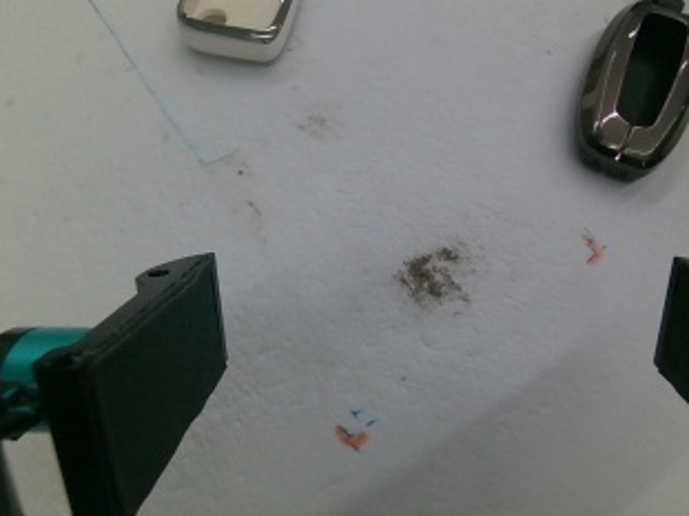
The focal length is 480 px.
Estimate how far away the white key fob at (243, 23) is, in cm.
17.8
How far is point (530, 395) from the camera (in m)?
0.14
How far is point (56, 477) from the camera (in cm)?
10.5
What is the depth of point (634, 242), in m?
0.17
